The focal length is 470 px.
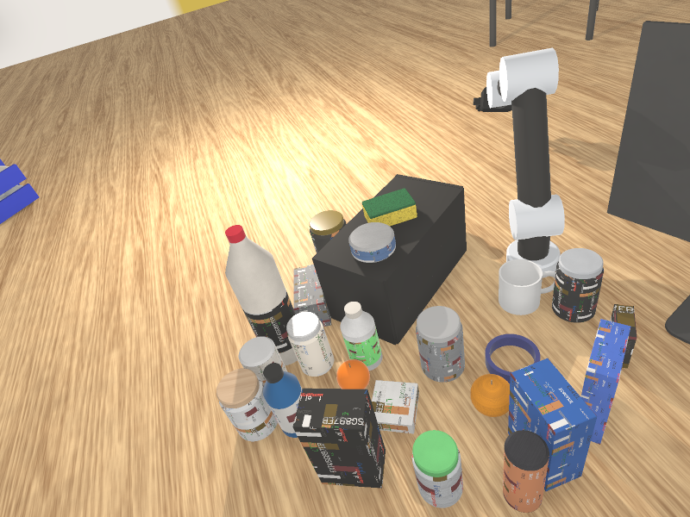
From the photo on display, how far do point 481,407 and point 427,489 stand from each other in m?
0.162

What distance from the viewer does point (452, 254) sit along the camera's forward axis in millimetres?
1020

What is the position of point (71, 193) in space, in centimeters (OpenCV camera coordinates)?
(-104.3, -24.8, 177.5)

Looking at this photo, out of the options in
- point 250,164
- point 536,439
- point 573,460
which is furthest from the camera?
point 250,164

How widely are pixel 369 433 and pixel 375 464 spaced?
6.3 cm

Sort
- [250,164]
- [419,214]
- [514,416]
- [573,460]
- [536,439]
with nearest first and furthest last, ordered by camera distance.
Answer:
[536,439] → [573,460] → [514,416] → [419,214] → [250,164]

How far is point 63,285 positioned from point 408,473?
1097mm

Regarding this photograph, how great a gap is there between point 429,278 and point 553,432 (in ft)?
1.412

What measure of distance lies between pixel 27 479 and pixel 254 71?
215.5 centimetres

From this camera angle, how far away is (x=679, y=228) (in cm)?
78.2

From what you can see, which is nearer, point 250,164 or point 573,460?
point 573,460

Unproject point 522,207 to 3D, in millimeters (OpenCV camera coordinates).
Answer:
(344, -99, 904)

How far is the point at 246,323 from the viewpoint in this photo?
3.433 ft

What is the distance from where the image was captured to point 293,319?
0.857 m

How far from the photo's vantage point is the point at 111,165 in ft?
6.260

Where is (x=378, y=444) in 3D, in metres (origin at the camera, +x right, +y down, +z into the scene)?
(0.050, 0.279, 0.700)

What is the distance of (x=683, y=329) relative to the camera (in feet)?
2.636

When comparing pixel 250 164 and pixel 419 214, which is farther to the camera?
pixel 250 164

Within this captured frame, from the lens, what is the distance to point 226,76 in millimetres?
2533

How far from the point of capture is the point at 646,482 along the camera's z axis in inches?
25.47

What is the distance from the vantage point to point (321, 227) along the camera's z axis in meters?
1.065

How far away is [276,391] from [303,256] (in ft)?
1.648

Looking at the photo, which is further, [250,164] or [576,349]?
[250,164]
